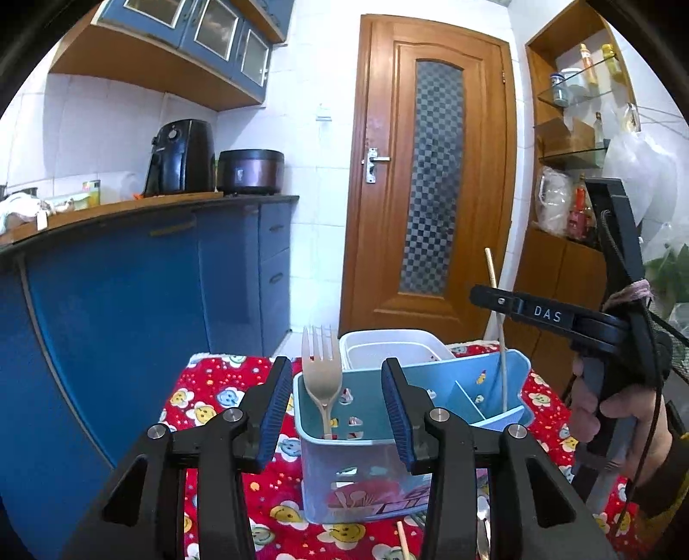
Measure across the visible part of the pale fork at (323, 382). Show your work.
True size: about 2.4 cm
Edges: (304, 383), (342, 382)
Size in pixels = sqrt((342 - 304)^2 + (383 - 382)^2) = 38 px
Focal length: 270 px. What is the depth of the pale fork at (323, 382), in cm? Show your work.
Depth = focal length * true size / size in pixels = 270 * 2.4 / 38 = 17.1 cm
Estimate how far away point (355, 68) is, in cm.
99.7
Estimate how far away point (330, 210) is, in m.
1.303
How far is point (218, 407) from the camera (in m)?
0.286
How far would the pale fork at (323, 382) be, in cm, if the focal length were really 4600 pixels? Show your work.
Depth = focal length * true size / size in pixels = 4600 * 2.4 / 38 = 290.5 cm
